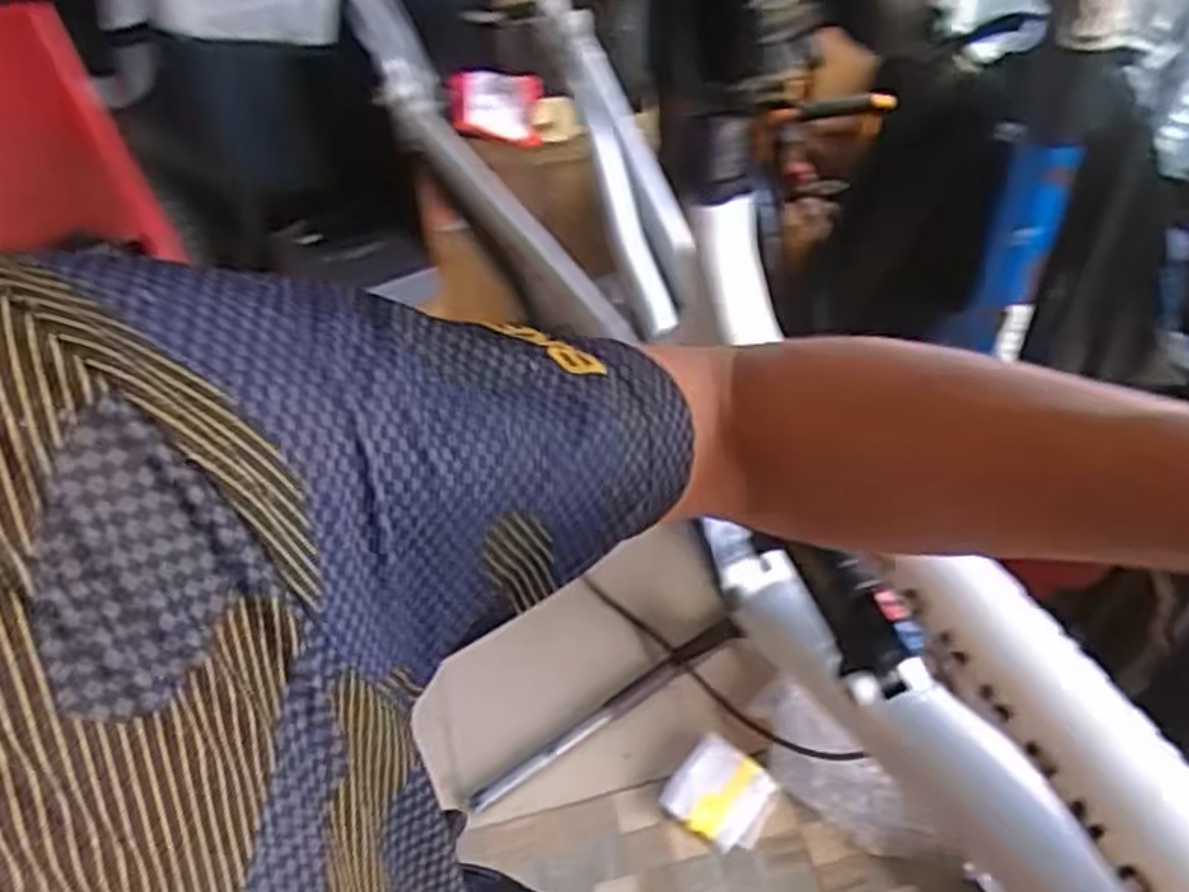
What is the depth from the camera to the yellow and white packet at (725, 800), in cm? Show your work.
Edge pixels: (675, 770), (762, 830)
Physical size parallel to the image plane ≈ 16.4 cm
Apparent size = √((762 − 675)² + (830 − 770)²) = 106 px
Focal length ≈ 970 px
Depth = focal length × physical size / apparent size = 970 × 16.4 / 106 = 150.1 cm
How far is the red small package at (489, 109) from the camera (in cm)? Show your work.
Edge pixels: (448, 98), (543, 98)
Physical size parallel to the image plane ≈ 16.3 cm
Apparent size = 543 − 448 = 95 px
Depth = focal length × physical size / apparent size = 970 × 16.3 / 95 = 166.4 cm
